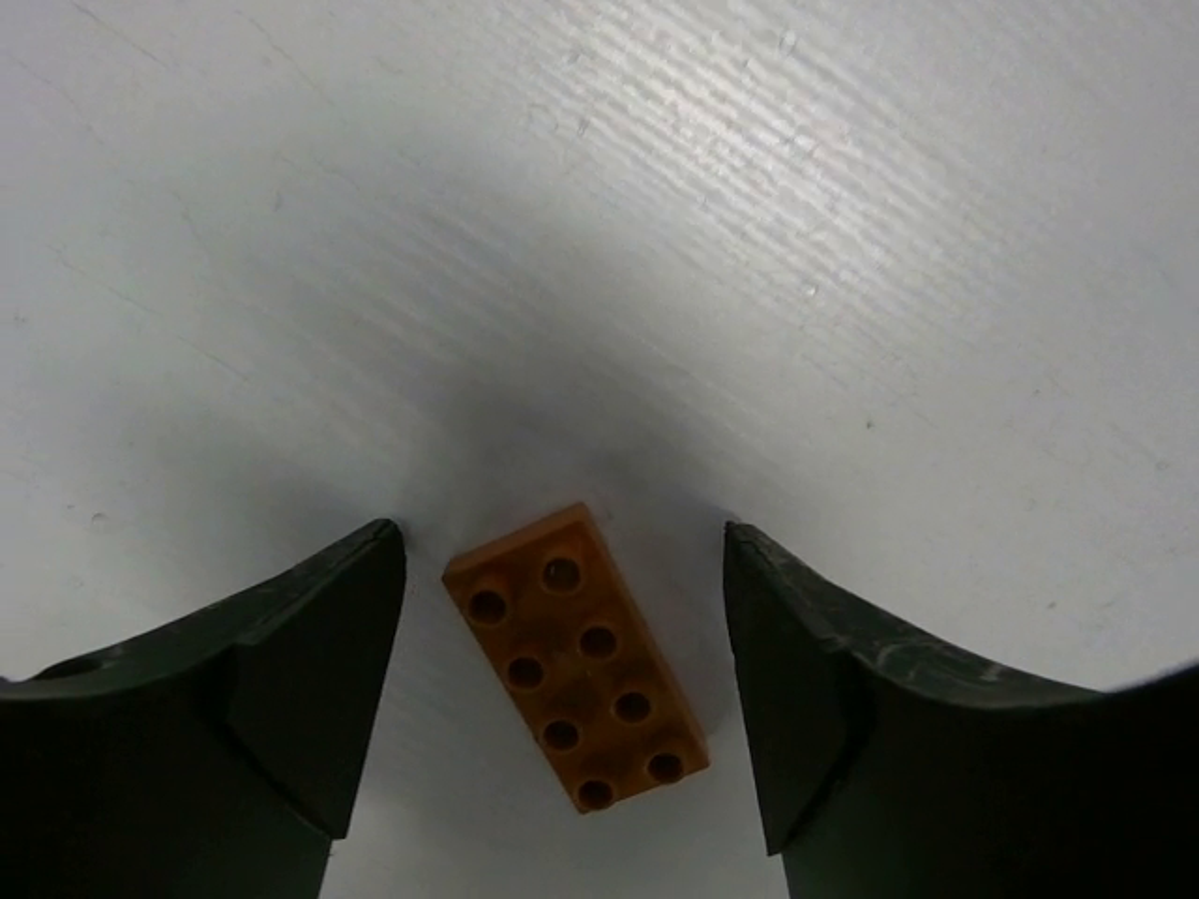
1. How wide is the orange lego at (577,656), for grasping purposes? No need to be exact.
3cm.
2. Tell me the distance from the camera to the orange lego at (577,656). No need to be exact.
15cm.
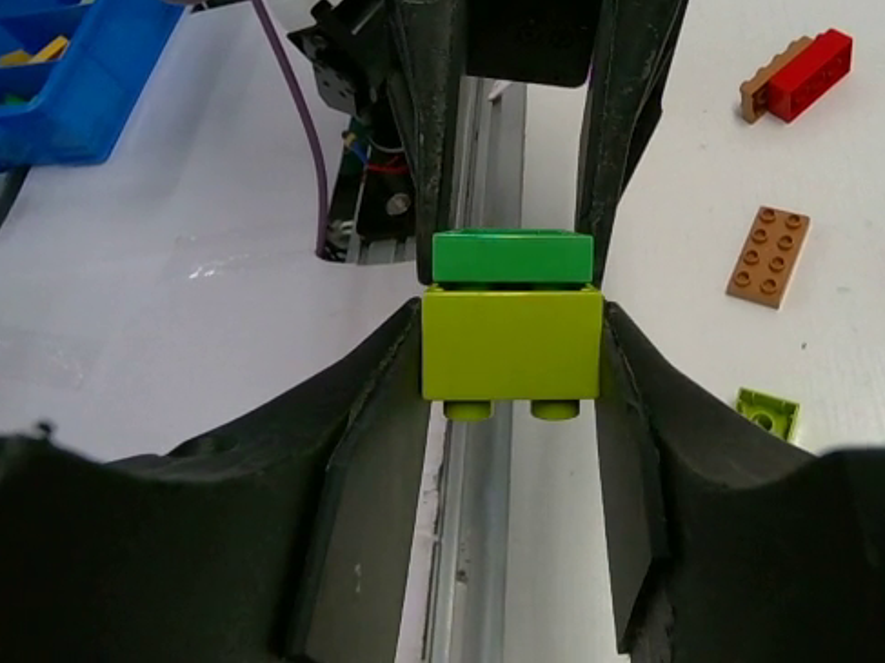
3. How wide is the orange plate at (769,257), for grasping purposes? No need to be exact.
3cm.
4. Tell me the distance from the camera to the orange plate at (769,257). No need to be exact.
44cm.
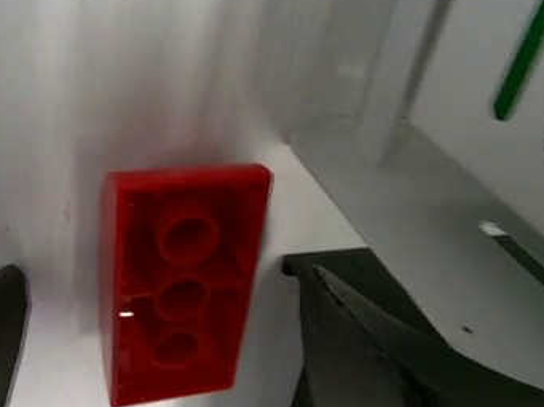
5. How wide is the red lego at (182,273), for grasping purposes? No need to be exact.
3cm.
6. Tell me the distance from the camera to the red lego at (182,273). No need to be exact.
13cm.
